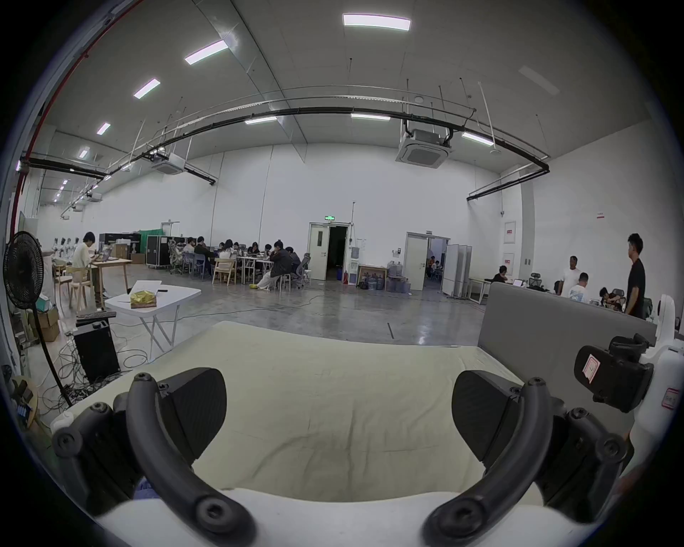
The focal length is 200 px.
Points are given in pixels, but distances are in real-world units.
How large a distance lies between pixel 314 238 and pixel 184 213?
650.9cm

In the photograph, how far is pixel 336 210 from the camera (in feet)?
23.252

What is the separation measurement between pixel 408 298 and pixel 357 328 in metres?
3.279

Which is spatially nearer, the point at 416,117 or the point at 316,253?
the point at 416,117

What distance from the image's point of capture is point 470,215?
22.040 feet

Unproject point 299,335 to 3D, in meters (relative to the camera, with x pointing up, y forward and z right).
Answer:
(-0.417, 1.323, -0.294)

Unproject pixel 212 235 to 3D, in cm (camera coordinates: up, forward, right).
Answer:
(161.7, 731.3, -543.6)

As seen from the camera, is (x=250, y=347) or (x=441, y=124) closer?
(x=250, y=347)

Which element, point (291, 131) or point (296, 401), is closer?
point (296, 401)

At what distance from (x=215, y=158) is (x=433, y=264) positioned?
10.580 m

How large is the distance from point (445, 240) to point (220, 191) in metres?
9.335

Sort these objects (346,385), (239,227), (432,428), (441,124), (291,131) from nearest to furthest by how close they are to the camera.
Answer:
(432,428) < (346,385) < (441,124) < (291,131) < (239,227)

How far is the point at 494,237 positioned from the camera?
21.840ft

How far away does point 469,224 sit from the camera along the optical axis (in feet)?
22.146

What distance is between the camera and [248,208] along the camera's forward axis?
283.01 inches

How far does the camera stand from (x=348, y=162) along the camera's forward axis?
6.900 metres

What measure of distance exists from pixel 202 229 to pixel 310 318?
7.419m

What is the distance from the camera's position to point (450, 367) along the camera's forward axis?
0.972 m

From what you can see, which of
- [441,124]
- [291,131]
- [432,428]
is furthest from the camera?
[291,131]

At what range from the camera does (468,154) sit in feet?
19.004

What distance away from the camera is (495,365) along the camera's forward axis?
946 millimetres

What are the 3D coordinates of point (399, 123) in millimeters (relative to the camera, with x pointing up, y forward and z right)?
(4776, 5094, 1819)

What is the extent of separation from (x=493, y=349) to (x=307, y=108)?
432.2 cm
